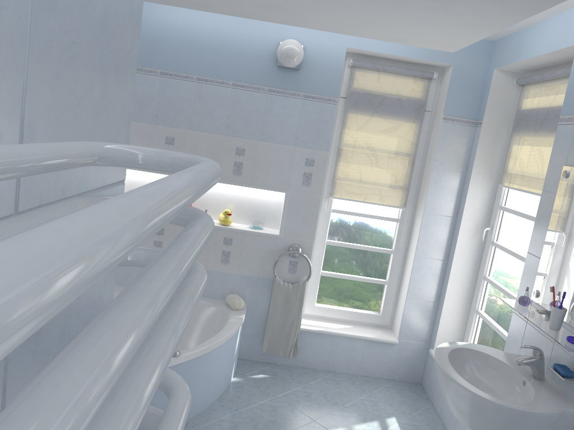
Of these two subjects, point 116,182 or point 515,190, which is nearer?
point 116,182

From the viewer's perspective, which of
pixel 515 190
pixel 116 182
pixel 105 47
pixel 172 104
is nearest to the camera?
pixel 105 47

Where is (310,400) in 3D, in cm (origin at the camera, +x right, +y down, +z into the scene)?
(16, 126, 338)

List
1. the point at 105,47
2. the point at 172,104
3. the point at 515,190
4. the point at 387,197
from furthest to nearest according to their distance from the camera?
the point at 387,197
the point at 172,104
the point at 515,190
the point at 105,47

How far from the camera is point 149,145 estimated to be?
3551 millimetres

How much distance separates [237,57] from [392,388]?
8.77 feet

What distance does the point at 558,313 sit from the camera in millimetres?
2084

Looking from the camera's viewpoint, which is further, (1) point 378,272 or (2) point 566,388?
(1) point 378,272

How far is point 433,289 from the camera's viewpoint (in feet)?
12.3

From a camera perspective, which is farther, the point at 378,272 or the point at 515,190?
the point at 378,272

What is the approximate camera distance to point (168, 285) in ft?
0.70

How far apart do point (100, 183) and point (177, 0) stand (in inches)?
105

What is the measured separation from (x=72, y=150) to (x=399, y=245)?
3.73 meters

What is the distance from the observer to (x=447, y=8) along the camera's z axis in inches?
86.4

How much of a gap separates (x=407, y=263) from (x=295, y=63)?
173 centimetres

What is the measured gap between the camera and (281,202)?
151 inches

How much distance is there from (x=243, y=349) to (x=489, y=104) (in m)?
2.52

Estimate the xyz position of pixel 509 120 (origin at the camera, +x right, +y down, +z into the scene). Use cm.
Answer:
(155, -66, 346)

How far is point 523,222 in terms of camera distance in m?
3.11

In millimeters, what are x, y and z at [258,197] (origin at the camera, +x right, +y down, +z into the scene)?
(-222, -136, 3815)

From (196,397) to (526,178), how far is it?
2423 millimetres

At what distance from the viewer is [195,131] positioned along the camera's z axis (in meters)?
3.54

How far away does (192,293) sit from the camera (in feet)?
1.04
